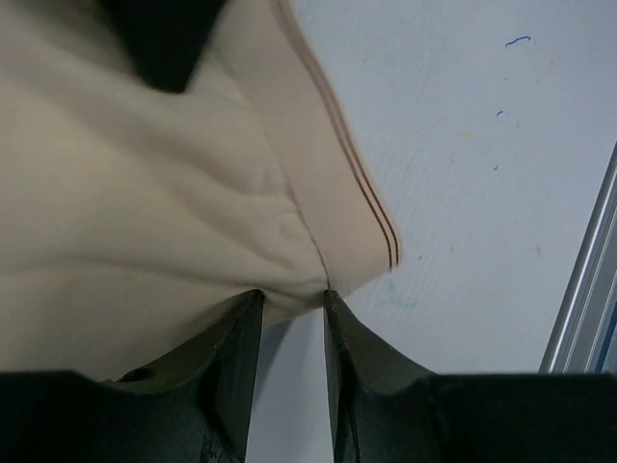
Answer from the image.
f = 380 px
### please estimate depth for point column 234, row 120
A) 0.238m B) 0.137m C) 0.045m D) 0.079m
B)

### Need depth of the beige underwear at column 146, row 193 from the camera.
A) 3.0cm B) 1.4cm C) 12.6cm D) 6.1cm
C)

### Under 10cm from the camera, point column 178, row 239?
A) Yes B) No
B)

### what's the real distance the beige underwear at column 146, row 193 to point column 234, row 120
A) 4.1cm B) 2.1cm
A)

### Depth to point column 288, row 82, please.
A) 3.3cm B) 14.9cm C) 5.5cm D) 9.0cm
B)

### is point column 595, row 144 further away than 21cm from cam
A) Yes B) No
A)

